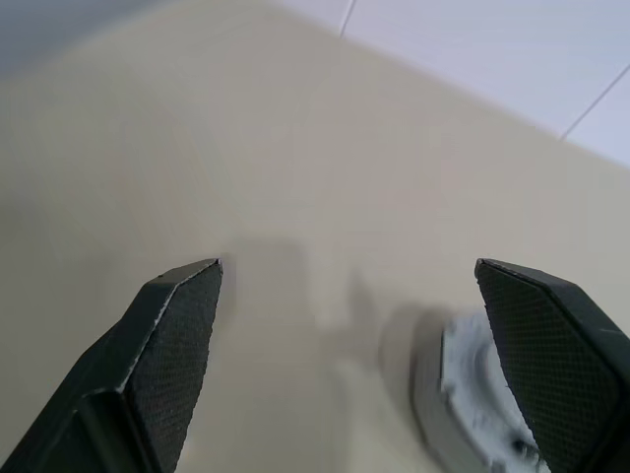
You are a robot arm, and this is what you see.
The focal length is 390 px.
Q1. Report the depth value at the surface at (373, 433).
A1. 0.150m

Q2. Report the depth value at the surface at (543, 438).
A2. 0.074m

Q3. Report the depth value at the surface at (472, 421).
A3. 0.135m

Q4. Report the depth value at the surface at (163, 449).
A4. 0.068m

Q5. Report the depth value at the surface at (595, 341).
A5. 0.062m

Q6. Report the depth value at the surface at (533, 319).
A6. 0.076m

